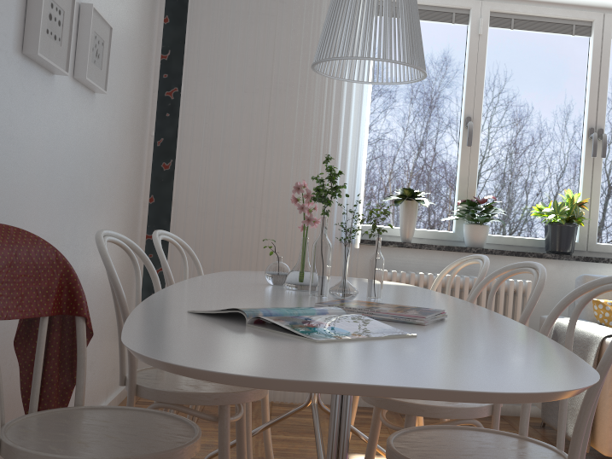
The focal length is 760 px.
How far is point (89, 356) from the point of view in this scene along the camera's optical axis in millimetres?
3306

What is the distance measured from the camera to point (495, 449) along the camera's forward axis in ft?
5.47

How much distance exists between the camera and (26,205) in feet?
7.82

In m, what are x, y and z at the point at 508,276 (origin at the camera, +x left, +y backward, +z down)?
(-0.64, -2.37, 0.15)

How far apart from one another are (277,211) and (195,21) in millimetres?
1124

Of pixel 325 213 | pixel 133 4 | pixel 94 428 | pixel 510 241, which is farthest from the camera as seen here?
pixel 510 241

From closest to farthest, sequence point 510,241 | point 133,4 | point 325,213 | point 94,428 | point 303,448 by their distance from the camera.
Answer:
point 94,428 < point 325,213 < point 303,448 < point 133,4 < point 510,241

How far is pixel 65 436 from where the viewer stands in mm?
1554

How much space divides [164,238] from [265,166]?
137 cm

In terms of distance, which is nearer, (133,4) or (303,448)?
(303,448)

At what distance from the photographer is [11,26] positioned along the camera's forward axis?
84.2 inches

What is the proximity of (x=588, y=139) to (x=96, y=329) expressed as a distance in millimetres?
3013

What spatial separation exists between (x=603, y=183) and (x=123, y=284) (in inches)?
113

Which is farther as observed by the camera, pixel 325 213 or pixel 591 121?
pixel 591 121

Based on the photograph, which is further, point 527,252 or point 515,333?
point 527,252

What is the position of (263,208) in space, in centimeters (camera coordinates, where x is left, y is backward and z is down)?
(23, -418, -12)

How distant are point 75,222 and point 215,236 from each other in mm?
1287

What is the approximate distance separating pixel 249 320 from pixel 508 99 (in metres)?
3.49

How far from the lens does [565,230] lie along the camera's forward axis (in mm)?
4265

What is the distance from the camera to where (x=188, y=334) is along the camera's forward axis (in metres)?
1.29

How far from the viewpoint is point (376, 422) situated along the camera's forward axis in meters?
2.34

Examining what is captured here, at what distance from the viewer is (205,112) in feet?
13.6

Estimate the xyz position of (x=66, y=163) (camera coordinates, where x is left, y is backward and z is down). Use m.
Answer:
(0.86, -2.75, -0.24)
